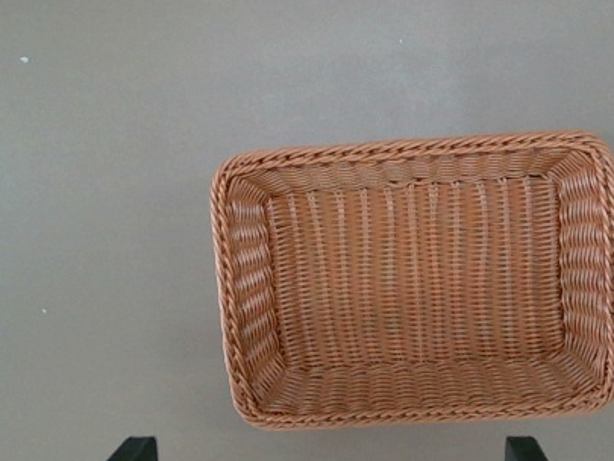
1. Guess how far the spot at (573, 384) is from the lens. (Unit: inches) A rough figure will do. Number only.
19
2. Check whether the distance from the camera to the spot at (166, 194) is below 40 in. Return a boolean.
True
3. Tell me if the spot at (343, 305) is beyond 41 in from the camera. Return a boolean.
False
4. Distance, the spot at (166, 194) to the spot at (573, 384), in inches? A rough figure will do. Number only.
16
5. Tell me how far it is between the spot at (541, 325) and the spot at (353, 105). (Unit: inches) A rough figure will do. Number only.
11
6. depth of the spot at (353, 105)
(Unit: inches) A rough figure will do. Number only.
22
